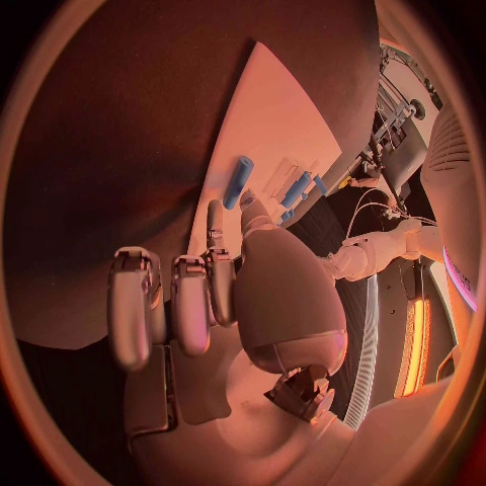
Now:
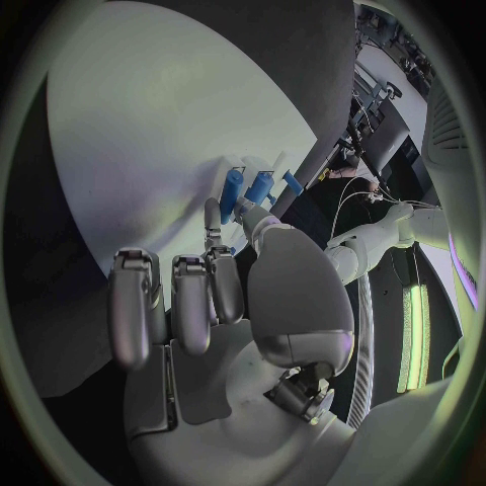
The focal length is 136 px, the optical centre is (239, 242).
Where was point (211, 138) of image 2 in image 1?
[286, 145]
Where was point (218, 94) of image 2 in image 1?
[297, 122]
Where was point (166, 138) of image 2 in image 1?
[271, 139]
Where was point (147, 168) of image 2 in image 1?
[256, 152]
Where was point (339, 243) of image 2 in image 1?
[353, 243]
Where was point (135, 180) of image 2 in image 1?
[249, 157]
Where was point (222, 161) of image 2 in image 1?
[285, 160]
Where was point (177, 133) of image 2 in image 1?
[275, 138]
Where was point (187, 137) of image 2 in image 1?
[278, 142]
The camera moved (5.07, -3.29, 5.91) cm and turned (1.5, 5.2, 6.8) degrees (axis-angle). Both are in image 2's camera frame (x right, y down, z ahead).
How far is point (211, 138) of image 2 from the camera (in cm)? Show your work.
Same point in image 1: (286, 145)
Lens distortion: too large to triangulate
Depth ~ 8.3 cm
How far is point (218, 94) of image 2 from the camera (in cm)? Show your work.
Same point in image 1: (297, 122)
Lens distortion: too large to triangulate
Depth ~ 6.2 cm
